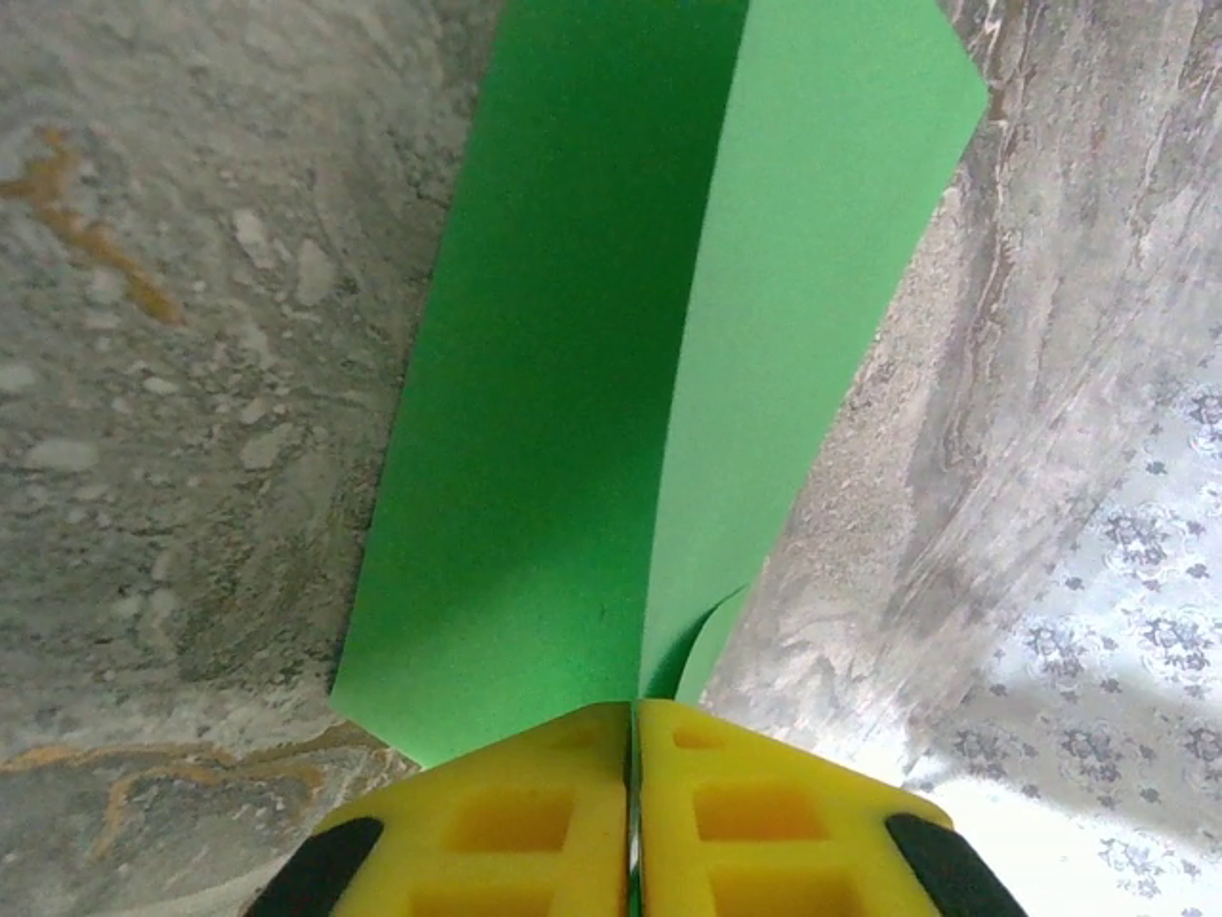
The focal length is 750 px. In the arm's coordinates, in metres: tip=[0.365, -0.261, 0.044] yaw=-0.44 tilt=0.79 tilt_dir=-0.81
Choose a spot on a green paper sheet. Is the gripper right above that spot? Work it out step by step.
Green paper sheet: at (545, 597)
Going straight down, the gripper lands at: (567, 679)
Gap right in the image ≈ 0.000 m
Gap up in the image ≈ 0.013 m
Image right, in the arm's axes = (cos(yaw), sin(yaw)) = (cos(-0.44), sin(-0.44)) = (0.905, -0.426)
Image up, in the arm's axes = (-sin(yaw), cos(yaw)) = (0.426, 0.905)
Move = gap right × image right + gap up × image up = 0.000 × (0.905, -0.426) + 0.013 × (0.426, 0.905) = (0.006, 0.012) m
Target = tip + move = (0.365, -0.261) + (0.006, 0.012) = (0.371, -0.249) m
Distance to move = √(0.006² + 0.012²) = 0.013 m
Lined up (within 0.02 m)? 0.013 < 0.02, so yes
